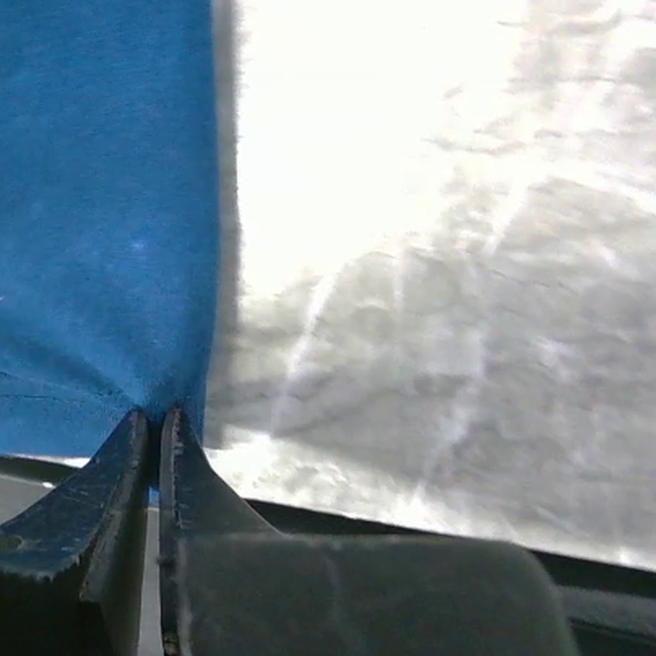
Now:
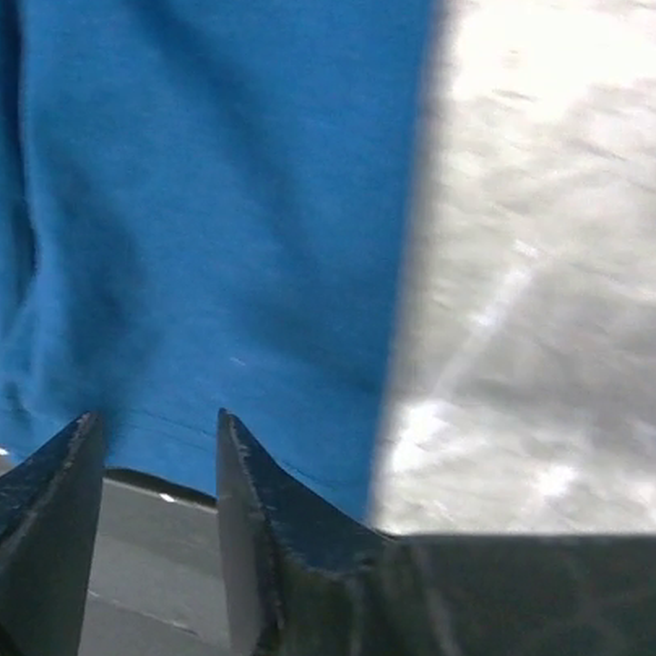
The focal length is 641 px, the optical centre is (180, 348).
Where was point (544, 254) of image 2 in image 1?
[396, 131]
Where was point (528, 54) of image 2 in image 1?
out of view
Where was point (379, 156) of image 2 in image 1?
[180, 30]
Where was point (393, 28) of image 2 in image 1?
out of view
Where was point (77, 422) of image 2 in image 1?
on the gripper
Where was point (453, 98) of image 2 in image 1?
out of view
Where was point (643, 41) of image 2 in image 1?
out of view
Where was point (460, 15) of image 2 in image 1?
out of view
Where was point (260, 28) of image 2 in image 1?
out of view
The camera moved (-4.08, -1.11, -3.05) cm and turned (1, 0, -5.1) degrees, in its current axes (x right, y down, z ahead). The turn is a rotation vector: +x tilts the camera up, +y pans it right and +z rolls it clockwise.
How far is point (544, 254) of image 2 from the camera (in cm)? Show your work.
In image 1: (396, 131)
Lens distortion: small
Corrected for the turn = (396, 131) rotated by (-1, 0, 5.1) degrees = (413, 163)
Disparity in x = 413 − 544 = -131 px
Pixels from centre = 413 − 180 = 233 px
Depth = (focal length × move right − pixels from centre × move ahead) / disparity = (641 × (-4.08) − 233 × (-3.05)) / (-131) = (-2615.28 − (-710.65)) / (-131) = -1904.63 / (-131) = 14.5 cm
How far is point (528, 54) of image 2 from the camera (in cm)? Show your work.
In image 1: out of view, so can't triangulate
Estimated depth ≈ 12.8 cm
